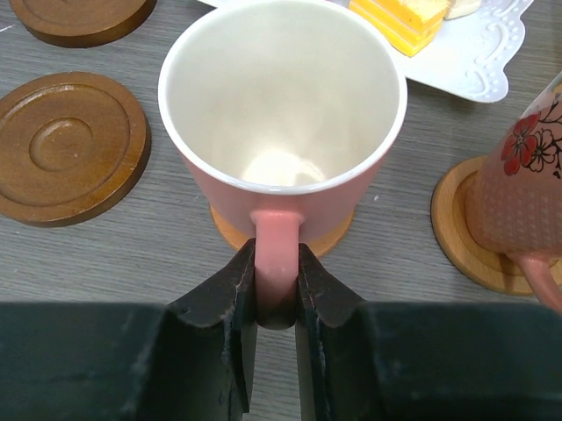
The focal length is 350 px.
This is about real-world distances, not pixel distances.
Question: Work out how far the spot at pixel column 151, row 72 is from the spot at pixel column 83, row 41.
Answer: Approx. 0.057 m

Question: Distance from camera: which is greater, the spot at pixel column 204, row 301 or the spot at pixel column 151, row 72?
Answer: The spot at pixel column 151, row 72

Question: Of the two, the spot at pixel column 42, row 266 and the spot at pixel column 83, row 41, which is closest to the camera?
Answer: The spot at pixel column 42, row 266

